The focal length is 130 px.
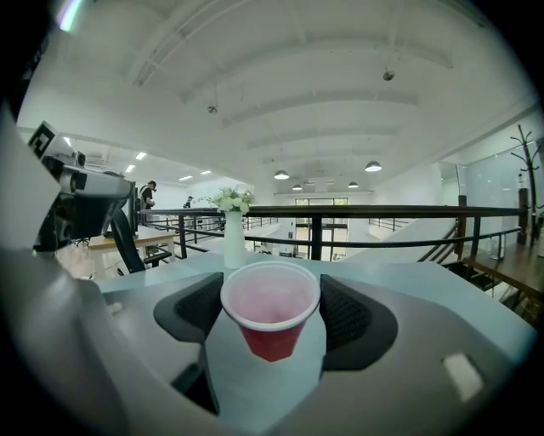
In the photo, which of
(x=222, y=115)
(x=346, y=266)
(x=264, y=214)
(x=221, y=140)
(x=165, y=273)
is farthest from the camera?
(x=221, y=140)

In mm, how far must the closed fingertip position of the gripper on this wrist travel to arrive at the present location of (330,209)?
693

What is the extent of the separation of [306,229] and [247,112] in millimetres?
6422

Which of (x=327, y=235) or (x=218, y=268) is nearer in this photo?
(x=218, y=268)

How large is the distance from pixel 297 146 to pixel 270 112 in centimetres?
183.9

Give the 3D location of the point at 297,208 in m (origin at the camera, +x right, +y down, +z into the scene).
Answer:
(0.142, -0.033, 0.776)

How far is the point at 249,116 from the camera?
2922 millimetres

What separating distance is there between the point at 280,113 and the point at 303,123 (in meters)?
0.74

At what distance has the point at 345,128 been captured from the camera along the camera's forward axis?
315.9 cm

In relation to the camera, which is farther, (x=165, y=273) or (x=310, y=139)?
(x=310, y=139)

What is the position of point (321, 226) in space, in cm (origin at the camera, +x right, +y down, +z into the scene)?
(29.8, 7.8, 77.2)

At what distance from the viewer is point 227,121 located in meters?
3.08

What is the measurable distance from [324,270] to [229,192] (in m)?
0.49

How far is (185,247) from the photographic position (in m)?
1.26

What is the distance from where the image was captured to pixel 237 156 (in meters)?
4.40

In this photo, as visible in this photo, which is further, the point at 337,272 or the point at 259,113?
the point at 259,113

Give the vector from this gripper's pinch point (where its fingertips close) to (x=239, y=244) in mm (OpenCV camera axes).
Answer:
(-135, 76, 408)

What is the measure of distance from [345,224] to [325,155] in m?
4.08

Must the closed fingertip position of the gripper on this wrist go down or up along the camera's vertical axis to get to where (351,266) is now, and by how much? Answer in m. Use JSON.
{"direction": "down", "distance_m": 0.183}

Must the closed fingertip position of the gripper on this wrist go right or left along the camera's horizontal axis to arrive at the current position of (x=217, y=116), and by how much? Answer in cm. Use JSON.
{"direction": "left", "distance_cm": 151.3}

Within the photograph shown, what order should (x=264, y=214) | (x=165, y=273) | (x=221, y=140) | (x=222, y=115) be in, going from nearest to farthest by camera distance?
1. (x=165, y=273)
2. (x=264, y=214)
3. (x=222, y=115)
4. (x=221, y=140)

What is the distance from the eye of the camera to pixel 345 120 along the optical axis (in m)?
2.85

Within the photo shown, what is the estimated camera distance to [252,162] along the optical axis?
206.19 inches

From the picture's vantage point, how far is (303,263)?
56.9cm

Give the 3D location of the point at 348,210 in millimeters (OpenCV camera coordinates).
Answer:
(422, -16, 674)

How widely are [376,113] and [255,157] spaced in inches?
178.05

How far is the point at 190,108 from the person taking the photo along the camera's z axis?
7.257ft
